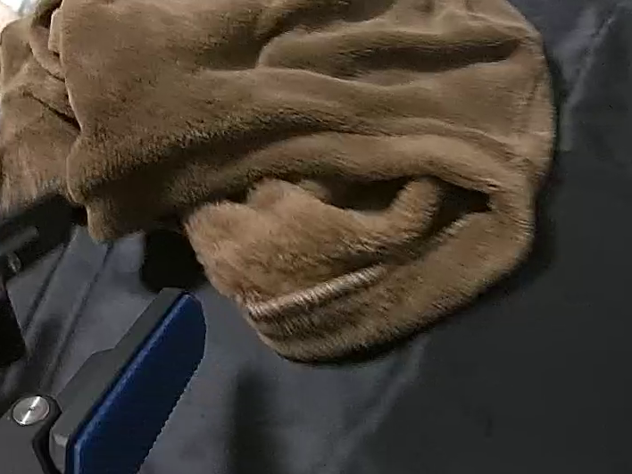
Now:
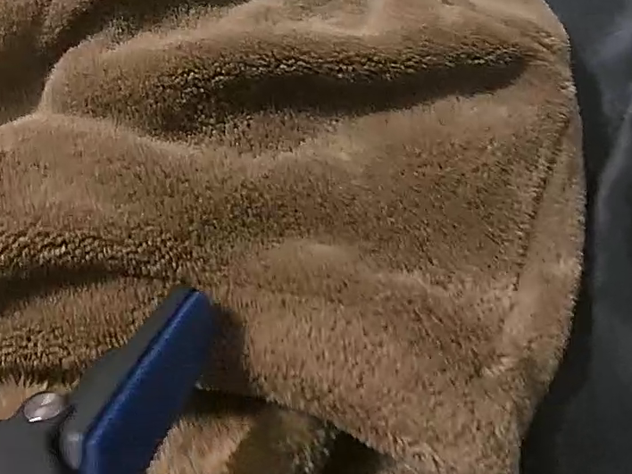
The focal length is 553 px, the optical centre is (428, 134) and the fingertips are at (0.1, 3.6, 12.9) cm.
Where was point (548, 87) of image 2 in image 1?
[528, 56]
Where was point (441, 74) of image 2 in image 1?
[473, 51]
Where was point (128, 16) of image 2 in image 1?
[306, 23]
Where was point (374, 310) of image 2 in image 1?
[459, 137]
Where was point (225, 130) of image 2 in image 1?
[369, 76]
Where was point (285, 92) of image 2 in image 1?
[397, 59]
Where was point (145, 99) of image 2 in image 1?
[327, 59]
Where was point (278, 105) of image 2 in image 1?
[393, 65]
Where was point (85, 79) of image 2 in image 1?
[289, 50]
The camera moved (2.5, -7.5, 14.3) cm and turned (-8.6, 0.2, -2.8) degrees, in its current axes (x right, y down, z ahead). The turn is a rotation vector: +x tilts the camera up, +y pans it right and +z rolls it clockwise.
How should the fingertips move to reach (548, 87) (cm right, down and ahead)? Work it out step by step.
In image 1: (528, 56)
Lens distortion: small
Corrected for the turn = (528, 56) rotated by (8.6, -0.2, 2.8) degrees = (535, -26)
Shift in y = -26 − 87 = -113 px
Pixels from centre = -26 − 134 = -160 px
Depth = (focal length × move down − pixels from centre × move ahead) ÷ shift = (553 × (-7.5) − (-160) × 14.3) ÷ (-113) = (-4147.5 − (-2288)) ÷ (-113) = -1859.5 ÷ (-113) = 16.5 cm
Right of the camera = (x − centre x) × depth ÷ focal length = (548 − 428) × 16.5 ÷ 553 = 3.6 cm
Down from the camera = (y − centre y) × depth ÷ focal length = (87 − 134) × 16.5 ÷ 553 = -1.4 cm
From the fingertips = (right, down, depth) − fingertips = (3.6, -1.4, 16.5) − (0.1, 3.6, 12.9) = (3.5, -5.0, 3.6) cm
Between the fingers? no
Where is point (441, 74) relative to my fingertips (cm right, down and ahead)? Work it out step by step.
In image 1: (473, 51)
Lens distortion: small
Corrected for the turn = (473, 51) rotated by (8.6, -0.2, 2.8) degrees = (479, -34)
Shift in y = -34 − 74 = -108 px
Pixels from centre = -34 − 134 = -168 px
Depth = (focal length × move down − pixels from centre × move ahead) ÷ shift = (553 × (-7.5) − (-168) × 14.3) ÷ (-108) = (-4147.5 − (-2402.4)) ÷ (-108) = -1745.1 ÷ (-108) = 16.2 cm
Right of the camera = (x − centre x) × depth ÷ focal length = (441 − 428) × 16.2 ÷ 553 = 0.4 cm
Down from the camera = (y − centre y) × depth ÷ focal length = (74 − 134) × 16.2 ÷ 553 = -1.8 cm
From the fingertips = (right, down, depth) − fingertips = (0.4, -1.8, 16.2) − (0.1, 3.6, 12.9) = (0.3, -5.4, 3.3) cm
Between the fingers? no
